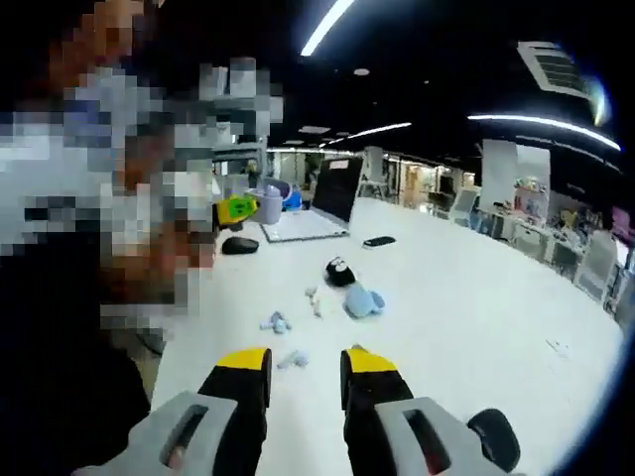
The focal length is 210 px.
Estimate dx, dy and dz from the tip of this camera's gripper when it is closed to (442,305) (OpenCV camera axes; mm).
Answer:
(271, 62, 243)

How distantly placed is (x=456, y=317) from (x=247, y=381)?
1.320 ft

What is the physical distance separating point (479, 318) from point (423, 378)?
195 millimetres

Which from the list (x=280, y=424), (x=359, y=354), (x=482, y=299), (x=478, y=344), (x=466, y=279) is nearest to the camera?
(x=359, y=354)

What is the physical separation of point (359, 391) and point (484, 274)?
2.086ft

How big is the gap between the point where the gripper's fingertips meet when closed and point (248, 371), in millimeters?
63

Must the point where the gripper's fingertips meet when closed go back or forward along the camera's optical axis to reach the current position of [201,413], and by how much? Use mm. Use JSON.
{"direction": "back", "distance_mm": 83}

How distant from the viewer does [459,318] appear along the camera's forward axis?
30.9 cm

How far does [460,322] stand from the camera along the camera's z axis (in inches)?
11.65

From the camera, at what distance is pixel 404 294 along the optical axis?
46.7cm

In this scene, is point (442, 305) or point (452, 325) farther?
point (442, 305)

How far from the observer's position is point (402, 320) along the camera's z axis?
1.176ft

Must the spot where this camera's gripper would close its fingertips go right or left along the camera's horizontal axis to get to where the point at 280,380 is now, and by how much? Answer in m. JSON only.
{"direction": "left", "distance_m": 0.053}

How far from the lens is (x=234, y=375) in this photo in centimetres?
7.3

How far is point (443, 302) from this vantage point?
381 mm

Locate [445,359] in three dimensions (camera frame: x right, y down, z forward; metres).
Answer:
(0.198, 0.158, 0.226)

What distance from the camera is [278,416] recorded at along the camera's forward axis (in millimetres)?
189

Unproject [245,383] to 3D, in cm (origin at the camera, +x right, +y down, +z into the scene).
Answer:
(-2.5, 5.2, 6.8)

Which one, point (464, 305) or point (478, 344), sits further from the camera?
point (464, 305)

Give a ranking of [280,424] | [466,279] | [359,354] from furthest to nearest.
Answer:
[466,279] > [280,424] > [359,354]

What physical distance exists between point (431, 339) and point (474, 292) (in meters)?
0.231

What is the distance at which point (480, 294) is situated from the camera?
366mm

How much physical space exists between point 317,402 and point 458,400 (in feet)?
0.580

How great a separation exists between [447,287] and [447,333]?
0.211 m

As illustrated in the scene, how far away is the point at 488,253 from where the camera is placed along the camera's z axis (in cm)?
62.0

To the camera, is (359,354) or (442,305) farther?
(442,305)

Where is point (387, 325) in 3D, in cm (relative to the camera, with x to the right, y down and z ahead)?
(14.4, 13.9, 35.3)
